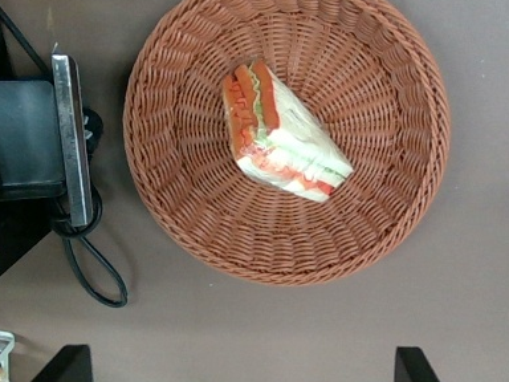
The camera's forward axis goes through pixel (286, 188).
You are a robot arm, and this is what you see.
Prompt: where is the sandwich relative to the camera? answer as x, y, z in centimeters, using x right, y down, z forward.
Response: (-0.5, -3.8, 38.2)

